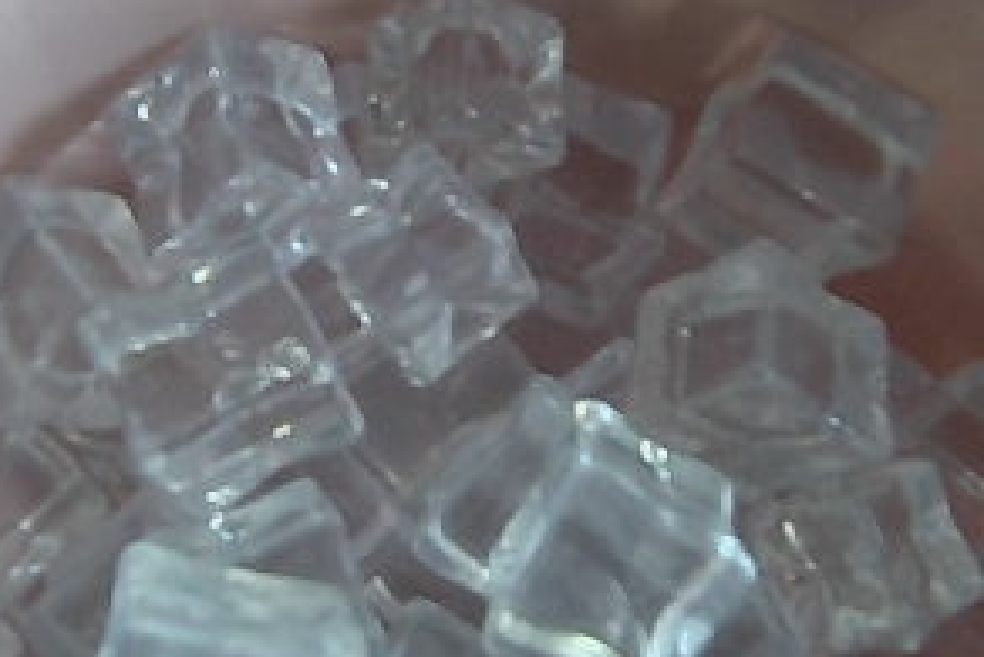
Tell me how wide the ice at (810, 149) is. A grasp on the ice at (810, 149) requires a jaw opening of about 2.6 centimetres.
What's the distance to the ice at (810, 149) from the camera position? Along the camera's viewing axis, the ice at (810, 149) is 18.4 centimetres out.
